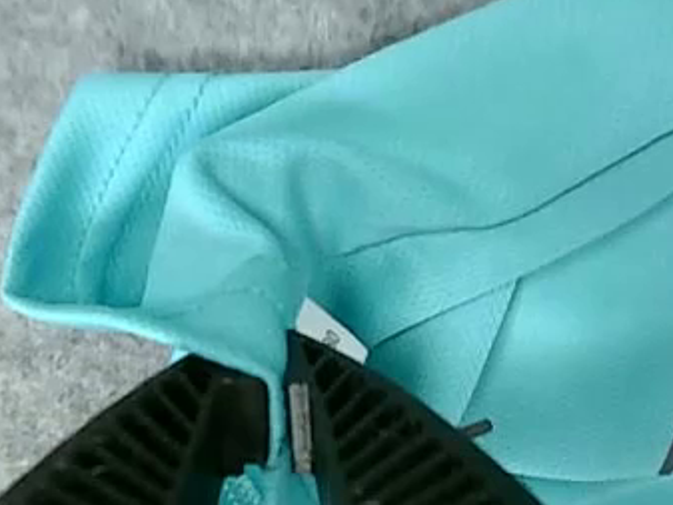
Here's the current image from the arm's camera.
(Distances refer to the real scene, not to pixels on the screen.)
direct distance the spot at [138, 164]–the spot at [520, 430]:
9 centimetres.
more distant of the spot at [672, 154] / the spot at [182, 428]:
The spot at [672, 154].
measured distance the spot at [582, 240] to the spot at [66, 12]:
10 centimetres.
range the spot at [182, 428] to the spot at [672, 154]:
9 centimetres.
